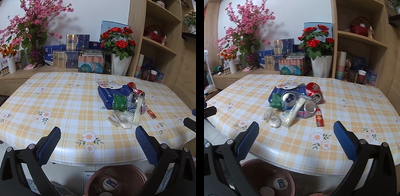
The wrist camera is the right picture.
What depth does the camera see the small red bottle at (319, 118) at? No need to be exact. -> about 31 centimeters
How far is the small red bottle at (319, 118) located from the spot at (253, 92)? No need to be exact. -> about 38 centimeters
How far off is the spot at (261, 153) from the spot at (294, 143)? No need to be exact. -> about 10 centimeters
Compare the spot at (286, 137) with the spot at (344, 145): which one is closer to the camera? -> the spot at (344, 145)
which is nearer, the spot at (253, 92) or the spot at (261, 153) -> the spot at (261, 153)
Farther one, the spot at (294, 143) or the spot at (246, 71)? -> the spot at (246, 71)
